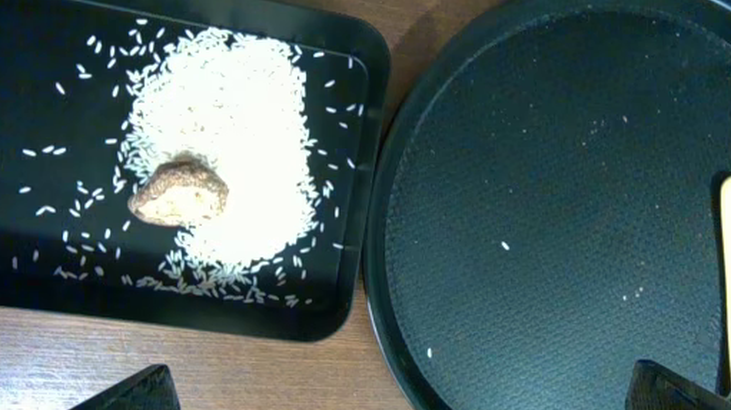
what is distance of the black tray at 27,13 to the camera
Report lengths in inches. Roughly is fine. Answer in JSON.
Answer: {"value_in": 11}
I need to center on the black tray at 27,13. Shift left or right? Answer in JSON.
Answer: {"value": "left"}
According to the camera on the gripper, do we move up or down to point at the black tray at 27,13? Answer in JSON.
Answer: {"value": "up"}
